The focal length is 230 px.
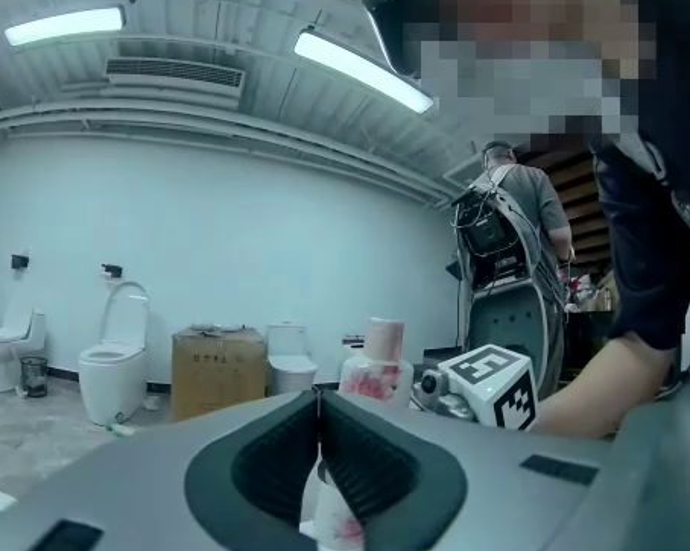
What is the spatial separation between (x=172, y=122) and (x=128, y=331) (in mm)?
2143

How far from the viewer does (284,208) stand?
257.1 cm

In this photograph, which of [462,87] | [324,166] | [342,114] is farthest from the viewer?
[324,166]

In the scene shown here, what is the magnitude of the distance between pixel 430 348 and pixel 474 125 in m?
3.140

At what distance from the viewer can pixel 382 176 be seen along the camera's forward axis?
10.218ft

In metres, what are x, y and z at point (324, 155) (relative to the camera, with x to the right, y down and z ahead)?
(-0.215, -1.425, 2.523)

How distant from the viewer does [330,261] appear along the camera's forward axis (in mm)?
2771

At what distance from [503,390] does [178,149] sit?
10.395 ft

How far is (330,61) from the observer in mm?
1397

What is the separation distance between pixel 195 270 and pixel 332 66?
7.405 feet

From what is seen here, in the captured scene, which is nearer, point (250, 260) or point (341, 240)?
point (250, 260)

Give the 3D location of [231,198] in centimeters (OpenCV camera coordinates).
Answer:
(-124.7, -87.8, 228.5)

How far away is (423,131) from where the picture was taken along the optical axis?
2.619 m

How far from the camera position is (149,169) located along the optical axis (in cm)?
184.8

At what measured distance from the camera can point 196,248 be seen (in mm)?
2055

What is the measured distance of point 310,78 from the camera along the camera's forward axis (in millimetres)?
1899

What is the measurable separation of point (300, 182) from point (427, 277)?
2354 mm

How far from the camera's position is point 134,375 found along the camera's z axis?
4.127ft

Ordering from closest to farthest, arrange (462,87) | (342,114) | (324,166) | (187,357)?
1. (187,357)
2. (462,87)
3. (342,114)
4. (324,166)

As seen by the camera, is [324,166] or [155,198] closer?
[155,198]

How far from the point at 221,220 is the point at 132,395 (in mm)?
1868

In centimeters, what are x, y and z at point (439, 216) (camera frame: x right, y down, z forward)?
(169.8, -104.0, 393.7)

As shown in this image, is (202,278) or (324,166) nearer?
(202,278)
